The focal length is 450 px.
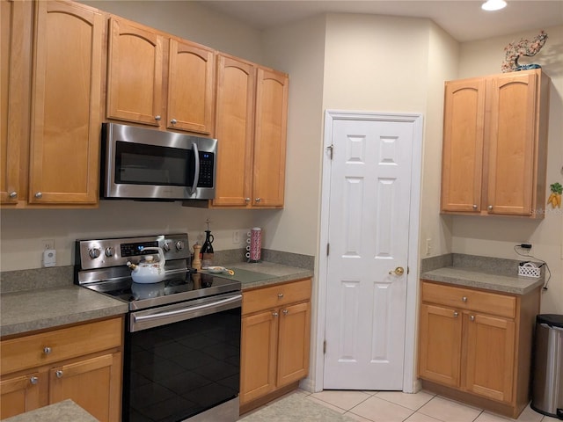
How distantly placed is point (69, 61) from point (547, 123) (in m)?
3.32

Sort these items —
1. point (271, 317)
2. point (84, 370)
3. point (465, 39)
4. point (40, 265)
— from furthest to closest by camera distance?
point (465, 39) > point (271, 317) > point (40, 265) > point (84, 370)

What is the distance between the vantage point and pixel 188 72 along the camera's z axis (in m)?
2.82

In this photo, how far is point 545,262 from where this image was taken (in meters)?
3.45

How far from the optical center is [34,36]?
84.4 inches

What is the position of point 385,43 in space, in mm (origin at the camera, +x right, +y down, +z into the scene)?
(781, -1255, 3375)

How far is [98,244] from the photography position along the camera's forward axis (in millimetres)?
2680

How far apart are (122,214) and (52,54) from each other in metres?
1.04

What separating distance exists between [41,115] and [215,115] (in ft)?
3.67

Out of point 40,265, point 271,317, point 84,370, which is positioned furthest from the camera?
point 271,317

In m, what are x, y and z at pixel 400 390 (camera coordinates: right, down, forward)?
(0.90, 1.36, 3.42)

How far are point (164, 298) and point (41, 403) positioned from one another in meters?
0.69

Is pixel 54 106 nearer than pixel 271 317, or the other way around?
pixel 54 106

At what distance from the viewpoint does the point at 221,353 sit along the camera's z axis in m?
2.67

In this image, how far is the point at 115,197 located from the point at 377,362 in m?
2.26

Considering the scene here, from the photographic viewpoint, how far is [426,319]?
134 inches

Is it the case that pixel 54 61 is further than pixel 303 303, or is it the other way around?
pixel 303 303

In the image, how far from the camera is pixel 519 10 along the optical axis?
126 inches

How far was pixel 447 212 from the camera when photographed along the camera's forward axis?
11.8ft

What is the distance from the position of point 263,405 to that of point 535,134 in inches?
108

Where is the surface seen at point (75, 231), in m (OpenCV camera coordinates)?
(-1.21, 0.12, 2.64)

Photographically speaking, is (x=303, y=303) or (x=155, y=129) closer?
(x=155, y=129)

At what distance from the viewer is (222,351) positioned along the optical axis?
8.80 feet
